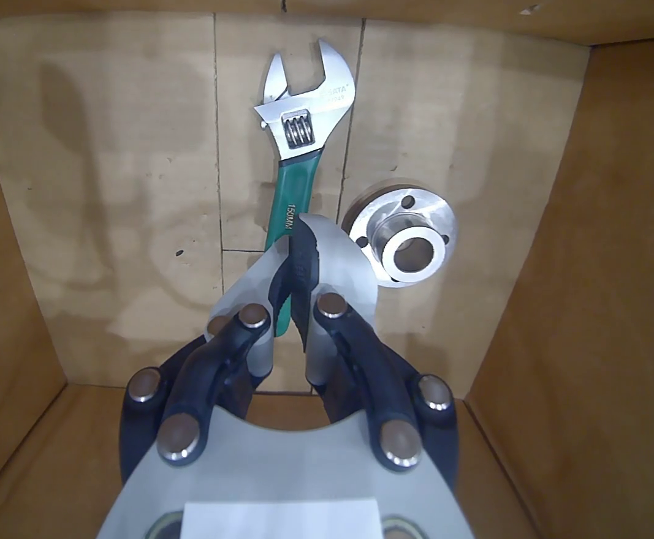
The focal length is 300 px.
Q1. Work out how far the spot at [130, 60] is from the camera's viewpoint.
A1. 4.3 inches

Q2. Work out how far the spot at [4, 315] is from the camera's viewpoint.
A2. 5.4 inches

Q3. Work out how far the spot at [388, 2] is from the camera's viewpoint.
A3. 3.8 inches

